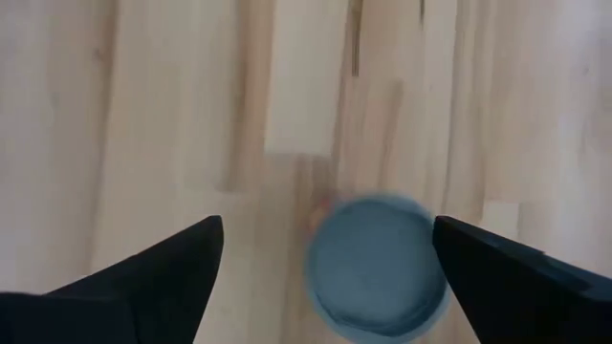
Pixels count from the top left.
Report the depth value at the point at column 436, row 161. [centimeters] 19.4 cm
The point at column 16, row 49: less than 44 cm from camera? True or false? true
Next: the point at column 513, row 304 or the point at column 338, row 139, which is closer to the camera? the point at column 513, row 304
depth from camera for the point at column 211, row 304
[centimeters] 18.5 cm
